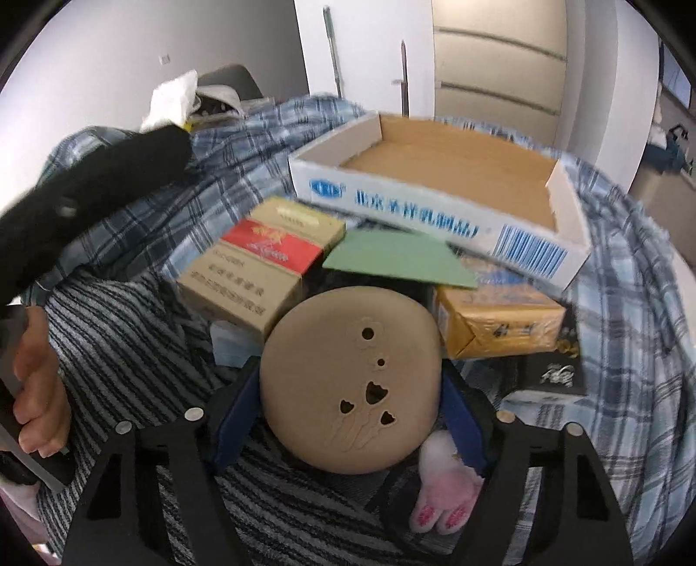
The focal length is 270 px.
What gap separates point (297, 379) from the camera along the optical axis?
0.095 metres

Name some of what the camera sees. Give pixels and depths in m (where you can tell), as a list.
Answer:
- yellow packet (495, 317): 0.084 m
- striped grey cloth (131, 356)
- green card (392, 257)
- black packet (552, 369): 0.101 m

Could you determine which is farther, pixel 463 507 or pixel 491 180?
pixel 491 180

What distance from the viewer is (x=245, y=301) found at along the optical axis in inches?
4.45

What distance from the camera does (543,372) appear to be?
10.2 cm

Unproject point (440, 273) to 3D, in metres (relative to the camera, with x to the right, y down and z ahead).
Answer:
(0.043, -0.008, 0.118)

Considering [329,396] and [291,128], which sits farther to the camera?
[291,128]

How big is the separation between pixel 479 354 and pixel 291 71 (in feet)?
12.390

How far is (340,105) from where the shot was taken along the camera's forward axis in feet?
1.333

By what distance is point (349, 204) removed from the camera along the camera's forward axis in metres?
0.210

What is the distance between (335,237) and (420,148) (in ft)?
0.758

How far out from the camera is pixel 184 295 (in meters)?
0.124

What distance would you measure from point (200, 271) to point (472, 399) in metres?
0.131

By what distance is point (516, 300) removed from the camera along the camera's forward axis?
93 mm

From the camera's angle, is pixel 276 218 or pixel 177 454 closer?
pixel 177 454

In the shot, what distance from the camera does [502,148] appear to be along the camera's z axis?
0.251m

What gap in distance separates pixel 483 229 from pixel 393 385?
0.123 meters

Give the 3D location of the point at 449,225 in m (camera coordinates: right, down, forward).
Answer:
(0.071, -0.045, 0.173)
